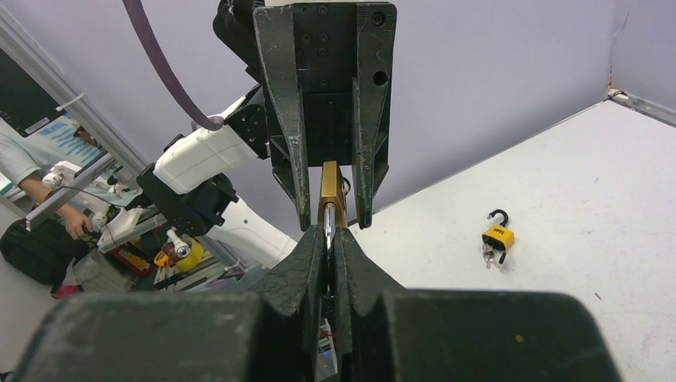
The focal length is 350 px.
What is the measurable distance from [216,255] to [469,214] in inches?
24.09

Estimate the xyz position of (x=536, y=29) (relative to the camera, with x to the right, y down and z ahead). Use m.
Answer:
(0.424, -0.341, 0.721)

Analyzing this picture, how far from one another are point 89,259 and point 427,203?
238.0 cm

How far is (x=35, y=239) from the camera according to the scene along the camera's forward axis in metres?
2.121

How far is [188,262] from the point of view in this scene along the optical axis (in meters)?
1.001

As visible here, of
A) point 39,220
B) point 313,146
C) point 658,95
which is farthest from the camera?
point 39,220

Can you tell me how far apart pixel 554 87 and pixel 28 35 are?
1.042 m

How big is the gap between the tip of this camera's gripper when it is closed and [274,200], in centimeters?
71.1

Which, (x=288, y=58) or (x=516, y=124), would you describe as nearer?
(x=288, y=58)

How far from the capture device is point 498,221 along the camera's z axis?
0.692 m

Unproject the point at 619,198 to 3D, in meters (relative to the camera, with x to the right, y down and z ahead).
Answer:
(0.513, 0.015, 0.619)

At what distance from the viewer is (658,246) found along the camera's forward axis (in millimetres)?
535

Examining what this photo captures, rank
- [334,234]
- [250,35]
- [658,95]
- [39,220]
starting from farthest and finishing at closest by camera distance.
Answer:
[39,220], [658,95], [250,35], [334,234]

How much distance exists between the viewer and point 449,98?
774 mm

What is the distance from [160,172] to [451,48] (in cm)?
60.2

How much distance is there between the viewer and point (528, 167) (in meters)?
0.759

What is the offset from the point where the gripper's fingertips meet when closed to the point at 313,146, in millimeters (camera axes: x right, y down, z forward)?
(-11, -47, 75)

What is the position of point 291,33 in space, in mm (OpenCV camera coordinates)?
(-24, -85, 186)

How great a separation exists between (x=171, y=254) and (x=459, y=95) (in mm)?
885

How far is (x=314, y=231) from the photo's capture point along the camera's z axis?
132mm

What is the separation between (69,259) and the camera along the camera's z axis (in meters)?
2.258

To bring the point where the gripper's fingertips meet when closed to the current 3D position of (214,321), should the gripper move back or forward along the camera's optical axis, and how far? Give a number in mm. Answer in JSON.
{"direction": "back", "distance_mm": 117}

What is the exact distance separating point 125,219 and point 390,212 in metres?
1.098

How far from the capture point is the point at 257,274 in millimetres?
875

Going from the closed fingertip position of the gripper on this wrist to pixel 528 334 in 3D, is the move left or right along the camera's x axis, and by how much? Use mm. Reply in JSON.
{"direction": "right", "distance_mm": 21}

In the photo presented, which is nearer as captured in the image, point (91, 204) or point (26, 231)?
point (91, 204)

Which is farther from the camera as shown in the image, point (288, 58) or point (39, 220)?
point (39, 220)
